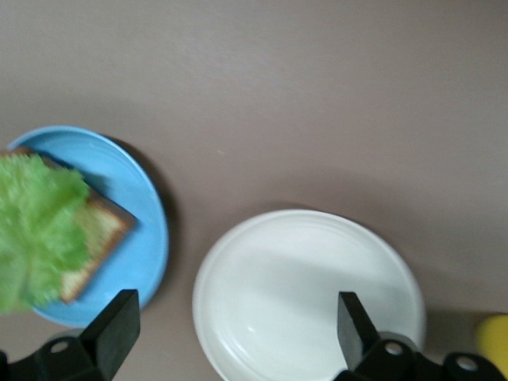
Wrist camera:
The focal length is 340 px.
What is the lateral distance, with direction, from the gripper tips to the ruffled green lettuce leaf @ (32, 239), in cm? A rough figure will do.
20 centimetres to the left
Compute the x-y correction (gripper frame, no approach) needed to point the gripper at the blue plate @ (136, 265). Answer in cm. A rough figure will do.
12 centimetres to the left and 5 centimetres down
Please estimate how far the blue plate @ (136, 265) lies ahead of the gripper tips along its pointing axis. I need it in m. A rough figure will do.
0.17 metres
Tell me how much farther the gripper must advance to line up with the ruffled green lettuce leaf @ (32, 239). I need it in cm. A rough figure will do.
14 centimetres
